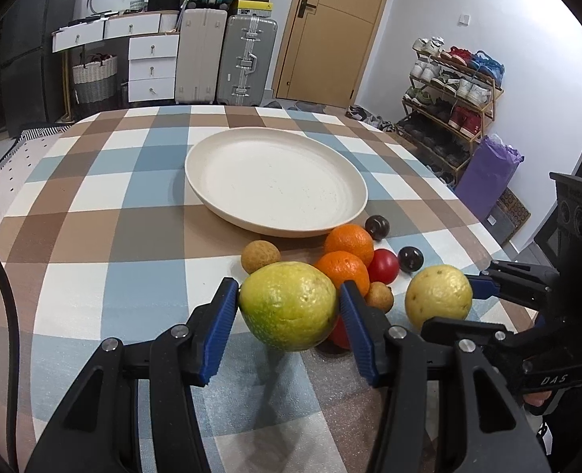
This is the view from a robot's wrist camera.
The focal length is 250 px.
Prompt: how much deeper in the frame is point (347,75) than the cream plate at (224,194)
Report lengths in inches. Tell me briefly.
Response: The front-to-back separation from the cream plate at (224,194) back to point (347,75) is 74.3 in.

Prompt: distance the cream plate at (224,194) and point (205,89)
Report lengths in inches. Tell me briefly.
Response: The direct distance between the cream plate at (224,194) and point (205,89) works out to 67.6 in.

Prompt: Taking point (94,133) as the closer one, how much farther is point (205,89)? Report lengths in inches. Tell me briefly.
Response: The front-to-back separation from point (94,133) back to point (205,89) is 47.5 in.

